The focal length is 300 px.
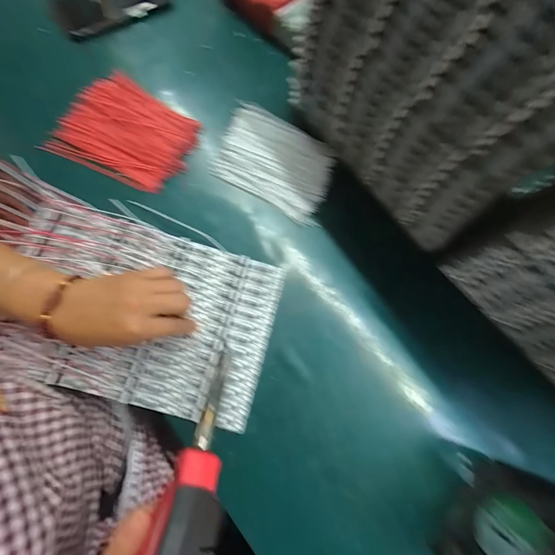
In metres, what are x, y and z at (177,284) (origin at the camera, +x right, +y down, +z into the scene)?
(-0.104, 0.007, 0.307)

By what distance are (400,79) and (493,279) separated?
248 millimetres

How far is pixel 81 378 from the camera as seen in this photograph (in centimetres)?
31.7

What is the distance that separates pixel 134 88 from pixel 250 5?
0.213 m

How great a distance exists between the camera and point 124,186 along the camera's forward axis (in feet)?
1.265

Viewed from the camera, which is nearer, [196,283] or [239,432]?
[239,432]

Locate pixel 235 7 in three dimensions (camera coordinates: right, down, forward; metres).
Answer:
(-0.066, -0.427, 0.469)

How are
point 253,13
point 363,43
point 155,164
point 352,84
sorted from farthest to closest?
point 253,13, point 155,164, point 352,84, point 363,43

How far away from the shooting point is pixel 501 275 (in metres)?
0.341

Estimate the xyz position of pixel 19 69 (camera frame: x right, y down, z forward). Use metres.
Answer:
(-0.486, -0.393, 0.559)

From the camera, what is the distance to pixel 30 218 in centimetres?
35.2

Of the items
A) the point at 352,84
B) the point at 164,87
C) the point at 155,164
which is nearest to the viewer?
the point at 352,84

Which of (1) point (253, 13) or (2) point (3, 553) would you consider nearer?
(2) point (3, 553)

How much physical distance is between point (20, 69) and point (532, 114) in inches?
31.61

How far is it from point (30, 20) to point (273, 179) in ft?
1.683

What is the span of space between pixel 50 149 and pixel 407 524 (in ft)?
2.034

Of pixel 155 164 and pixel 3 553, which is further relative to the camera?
pixel 155 164

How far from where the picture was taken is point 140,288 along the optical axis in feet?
0.926

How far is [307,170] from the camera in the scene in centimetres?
40.8

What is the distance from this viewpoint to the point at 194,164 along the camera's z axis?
1.312ft

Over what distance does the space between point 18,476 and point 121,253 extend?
21.8cm

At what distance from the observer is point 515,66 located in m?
0.220

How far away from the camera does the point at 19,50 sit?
1.764ft
